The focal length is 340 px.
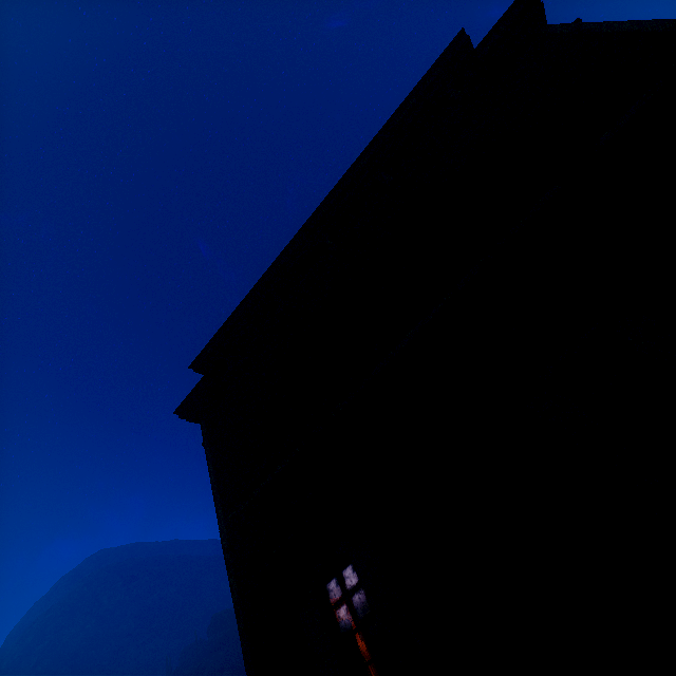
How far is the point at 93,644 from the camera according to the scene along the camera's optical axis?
75062 mm

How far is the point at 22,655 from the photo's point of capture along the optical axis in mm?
78000

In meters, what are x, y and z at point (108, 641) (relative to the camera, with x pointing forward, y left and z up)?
(75.56, 51.36, -67.89)

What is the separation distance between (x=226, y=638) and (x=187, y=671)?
21.5 ft

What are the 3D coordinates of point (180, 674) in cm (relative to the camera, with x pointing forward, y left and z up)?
(5497, 2568, -5471)

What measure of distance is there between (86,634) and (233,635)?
52.7m

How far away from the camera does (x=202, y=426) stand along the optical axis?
7773 mm

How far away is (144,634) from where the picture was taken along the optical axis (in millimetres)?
74688

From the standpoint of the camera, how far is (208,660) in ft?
167

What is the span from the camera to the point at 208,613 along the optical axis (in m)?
78.9

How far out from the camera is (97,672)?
68.6m

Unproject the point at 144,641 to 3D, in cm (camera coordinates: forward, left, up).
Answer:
(7281, 4175, -6542)

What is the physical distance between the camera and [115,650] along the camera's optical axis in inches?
2862

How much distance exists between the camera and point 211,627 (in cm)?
5788
